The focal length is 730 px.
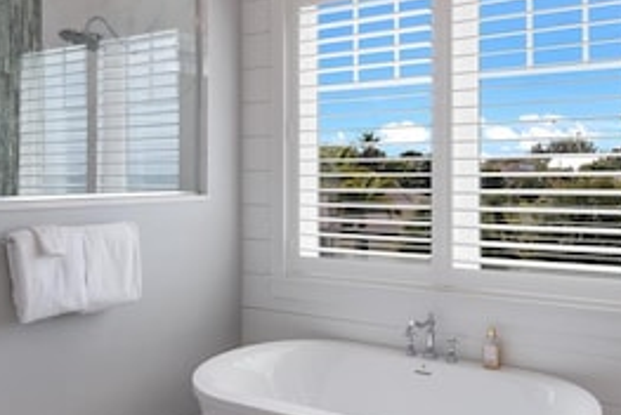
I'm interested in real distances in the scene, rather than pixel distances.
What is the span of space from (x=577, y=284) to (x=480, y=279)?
0.39 m

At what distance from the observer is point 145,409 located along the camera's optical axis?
3171mm

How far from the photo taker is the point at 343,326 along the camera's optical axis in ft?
10.6

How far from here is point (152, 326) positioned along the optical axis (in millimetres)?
3193

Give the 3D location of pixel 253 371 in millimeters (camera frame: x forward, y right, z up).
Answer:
(2854, -205, -634)

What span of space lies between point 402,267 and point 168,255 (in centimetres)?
102

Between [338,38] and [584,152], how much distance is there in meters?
1.23

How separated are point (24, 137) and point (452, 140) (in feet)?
5.25

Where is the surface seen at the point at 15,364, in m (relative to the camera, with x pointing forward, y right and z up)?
(2.68, -1.02, -0.55)

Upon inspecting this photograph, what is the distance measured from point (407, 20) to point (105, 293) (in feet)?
5.27

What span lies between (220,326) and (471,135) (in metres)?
1.54

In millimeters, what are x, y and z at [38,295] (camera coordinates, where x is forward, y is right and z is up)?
(2611, -916, -303)

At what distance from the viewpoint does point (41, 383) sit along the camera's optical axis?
2768 millimetres

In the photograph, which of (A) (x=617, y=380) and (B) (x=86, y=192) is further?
(B) (x=86, y=192)

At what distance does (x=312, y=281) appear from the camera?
3314 millimetres

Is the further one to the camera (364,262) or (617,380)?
(364,262)

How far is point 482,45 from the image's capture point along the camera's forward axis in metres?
2.74

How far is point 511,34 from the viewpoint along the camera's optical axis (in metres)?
2.66

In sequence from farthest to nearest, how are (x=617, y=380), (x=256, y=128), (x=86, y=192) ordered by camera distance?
(x=256, y=128) → (x=86, y=192) → (x=617, y=380)

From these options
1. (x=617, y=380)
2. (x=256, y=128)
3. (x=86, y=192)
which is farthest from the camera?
(x=256, y=128)

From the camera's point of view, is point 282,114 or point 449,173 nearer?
point 449,173

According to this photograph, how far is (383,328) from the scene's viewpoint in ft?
10.1

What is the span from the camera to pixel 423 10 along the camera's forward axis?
2911mm
